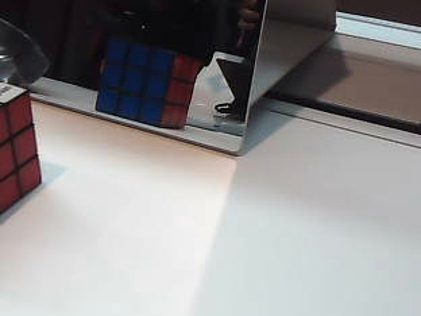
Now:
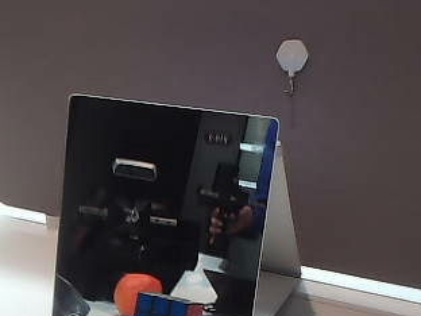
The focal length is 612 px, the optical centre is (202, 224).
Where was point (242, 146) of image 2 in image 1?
out of view
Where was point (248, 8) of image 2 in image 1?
out of view
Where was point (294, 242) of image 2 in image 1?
out of view
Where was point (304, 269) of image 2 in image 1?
[340, 22]
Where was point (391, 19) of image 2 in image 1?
out of view
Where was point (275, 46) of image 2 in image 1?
out of view
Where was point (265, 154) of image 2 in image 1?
out of view
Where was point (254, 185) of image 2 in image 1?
out of view
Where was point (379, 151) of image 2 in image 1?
out of view
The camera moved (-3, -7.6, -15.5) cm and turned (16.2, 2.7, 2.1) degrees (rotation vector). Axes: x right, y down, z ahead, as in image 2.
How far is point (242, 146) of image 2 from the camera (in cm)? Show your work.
Same point in image 1: out of view, so can't triangulate
Depth by eye ≈ 50.4 cm
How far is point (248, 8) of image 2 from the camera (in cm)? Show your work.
Same point in image 1: out of view, so can't triangulate
Depth by eye ≈ 60.8 cm
